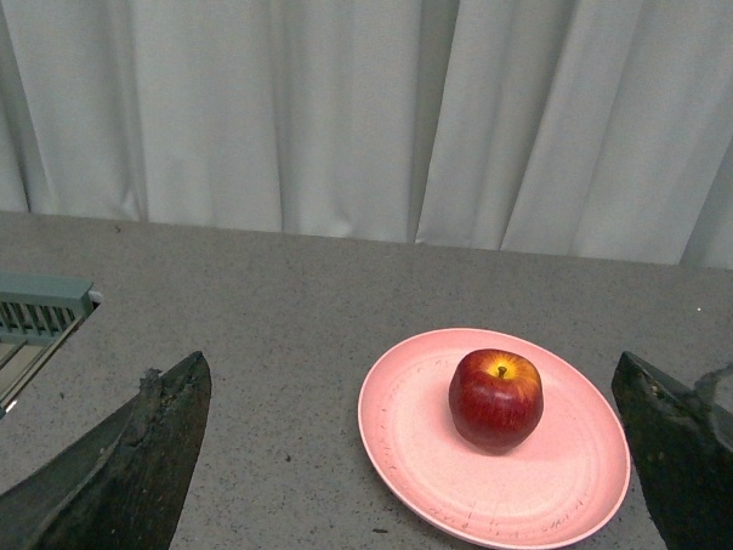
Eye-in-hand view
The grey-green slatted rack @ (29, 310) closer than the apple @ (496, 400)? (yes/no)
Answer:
No.
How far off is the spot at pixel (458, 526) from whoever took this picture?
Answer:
35.3 cm.
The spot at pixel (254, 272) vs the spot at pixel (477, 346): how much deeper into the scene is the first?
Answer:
13.2 cm.
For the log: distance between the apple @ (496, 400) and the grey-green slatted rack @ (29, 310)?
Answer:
56.6 cm.
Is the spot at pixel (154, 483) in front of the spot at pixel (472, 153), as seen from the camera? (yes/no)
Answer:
Yes.
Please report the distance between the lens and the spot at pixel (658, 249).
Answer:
71.6 cm.
